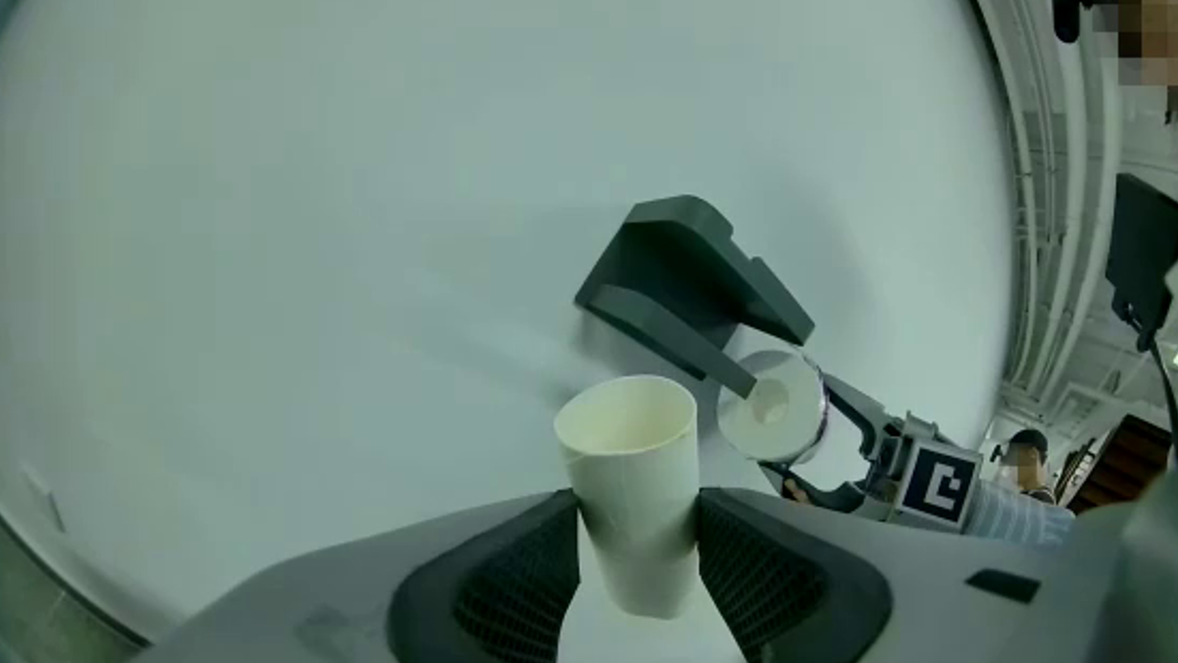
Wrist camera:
Would you mind estimating how wide the bare cardboard core is? Around 0.096m
For this image, determine the depth of the bare cardboard core. Around 0.262m
